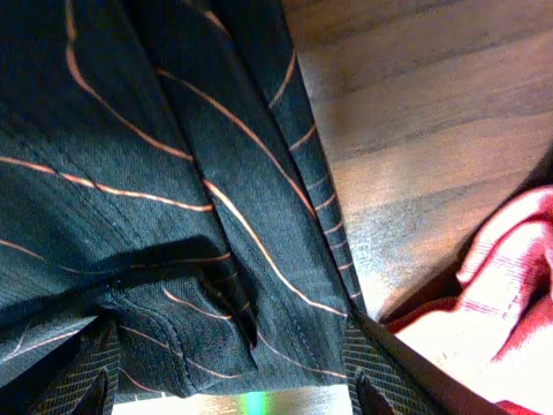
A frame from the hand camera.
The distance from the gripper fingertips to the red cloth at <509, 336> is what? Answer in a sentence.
I'd put it at 3.0 in.
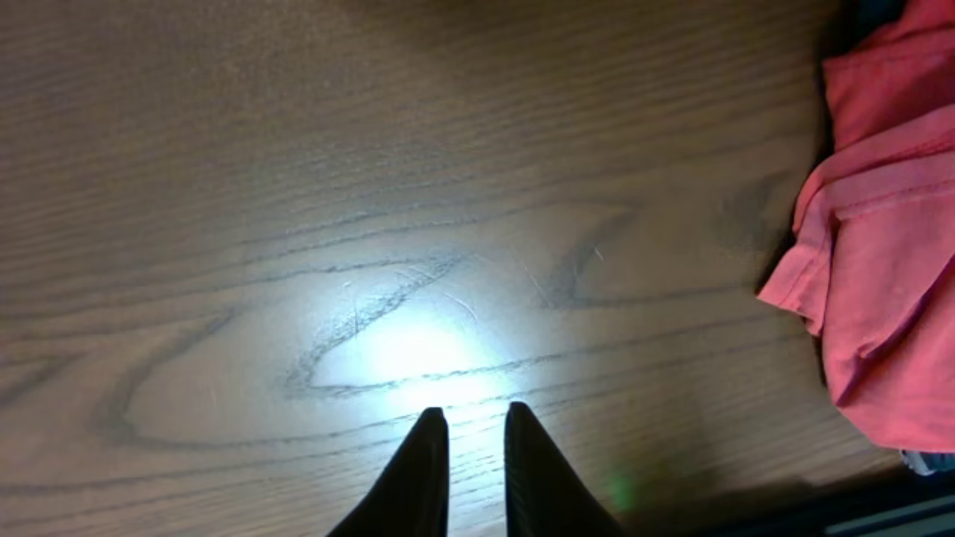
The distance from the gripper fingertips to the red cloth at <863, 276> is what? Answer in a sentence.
I'd put it at 8.9 in.
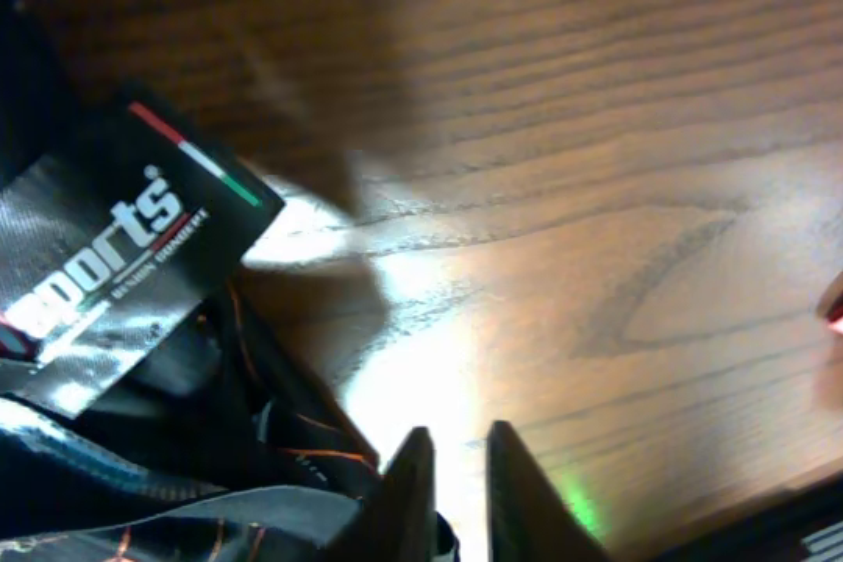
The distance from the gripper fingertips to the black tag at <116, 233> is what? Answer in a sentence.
I'd put it at 2.7 in.
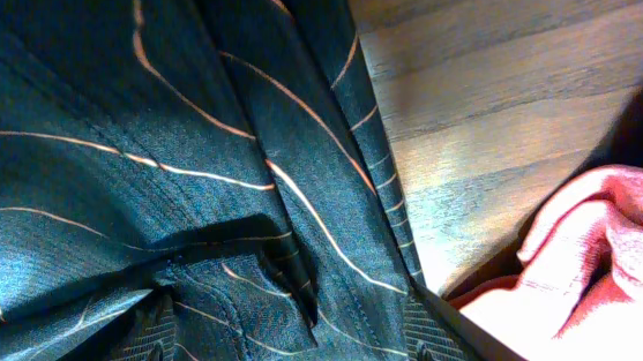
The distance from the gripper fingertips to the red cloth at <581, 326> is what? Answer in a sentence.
I'd put it at 3.0 in.
